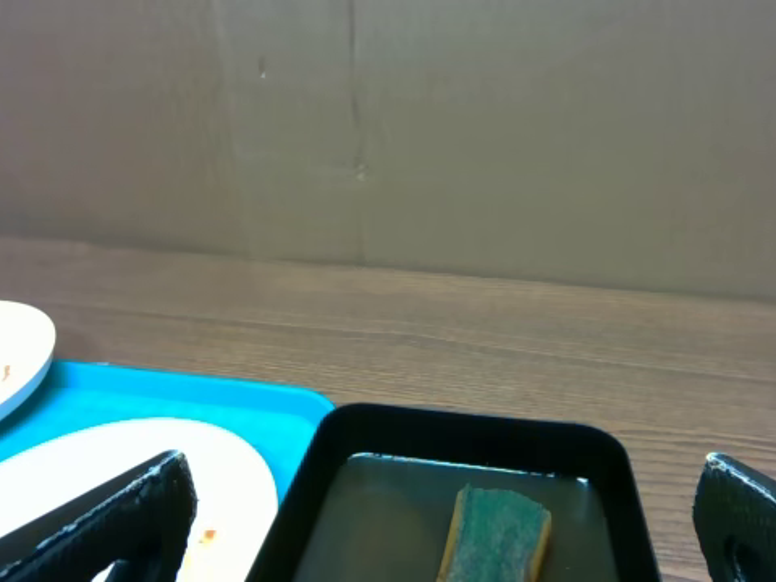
To be level with the sponge, the gripper must still advance 12.1 centimeters.
Aligning the claw with the sponge in the gripper frame takes 2.9 centimeters to the right and 15.7 centimeters down.
For alignment with the narrow black tray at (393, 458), the direction of travel is left.
The narrow black tray is at a depth of 34.8 centimeters.
